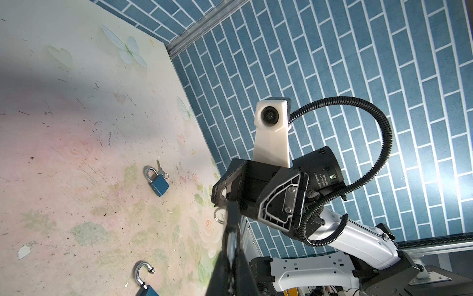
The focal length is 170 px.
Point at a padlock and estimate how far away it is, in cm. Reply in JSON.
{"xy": [160, 185], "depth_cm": 38.2}
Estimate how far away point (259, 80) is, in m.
0.632
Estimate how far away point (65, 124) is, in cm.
26.1
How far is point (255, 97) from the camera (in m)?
0.652
